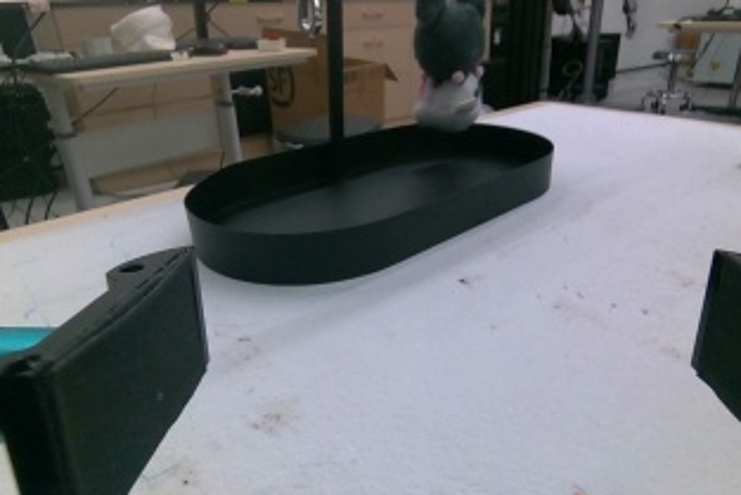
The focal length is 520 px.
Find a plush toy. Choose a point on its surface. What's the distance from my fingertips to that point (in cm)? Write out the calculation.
Where the fingertips would meet: pixel (442, 275), depth: about 11.4 cm
Plush toy: pixel (450, 20), depth: about 39.9 cm
Forward = object depth - fingertip depth = 39.9 - 11.4 = 28.5 cm
Right of the fingertips: about 3.1 cm
Down from the fingertips: about -18.0 cm
Straight-line distance = sqrt(forward^2 + right^2 + down^2) = sqrt(28.5^2 + 3.1^2 + (-18.0)^2) = 33.9 cm
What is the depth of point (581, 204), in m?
0.374
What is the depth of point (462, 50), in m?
0.410
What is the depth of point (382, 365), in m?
0.214
